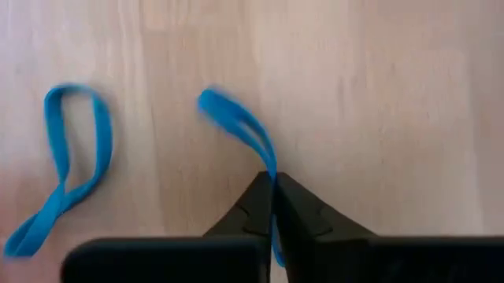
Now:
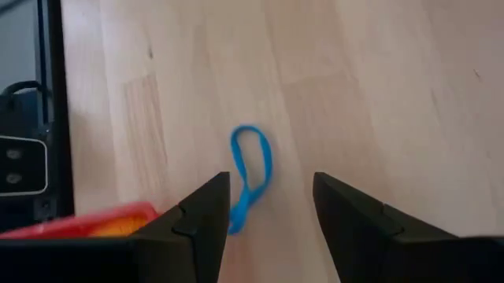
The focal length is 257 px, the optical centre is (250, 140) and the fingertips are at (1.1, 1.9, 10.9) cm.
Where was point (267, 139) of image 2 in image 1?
[108, 108]
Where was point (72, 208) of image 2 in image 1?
out of view
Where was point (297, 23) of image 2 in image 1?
out of view
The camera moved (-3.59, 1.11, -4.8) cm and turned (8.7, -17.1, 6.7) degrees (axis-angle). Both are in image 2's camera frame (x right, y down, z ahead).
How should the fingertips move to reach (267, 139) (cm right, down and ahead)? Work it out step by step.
Same point in image 1: (108, 108)
Lens distortion: small
Corrected for the turn = (108, 108) rotated by (-8.7, 17.1, -6.7) degrees = (196, 159)
Parallax in x = 196 - 267 = -71 px
Pixels from centre = 196 - 250 = -54 px
Depth = (focal length · move right - pixels from centre · move ahead) / parallax = (257 · (-3.59) - (-54) · (-4.8)) / (-71) = (-922.63 - 259.2) / (-71) = -1181.83 / (-71) = 16.6 cm
Right of the camera = (x - centre x) · depth / focal length = (267 - 250) · 16.6 / 257 = 1.1 cm
Down from the camera = (y - centre y) · depth / focal length = (139 - 140) · 16.6 / 257 = -0.1 cm
Offset = (right, down, depth) - fingertips = (1.1, -0.1, 16.6) - (1.1, 1.9, 10.9) = (0.0, -2.0, 5.7) cm
Between the fingers? no
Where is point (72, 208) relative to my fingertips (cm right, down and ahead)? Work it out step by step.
Same point in image 1: out of view, so can't triangulate
Depth by eye ≈ 20.7 cm
Right of the camera ≈ -14.5 cm
Down from the camera ≈ 5.6 cm
Offset = (right, down, depth) - fingertips = (-14.5, 5.6, 20.7) - (1.1, 1.9, 10.9) = (-15.6, 3.7, 9.8) cm
Between the fingers? no
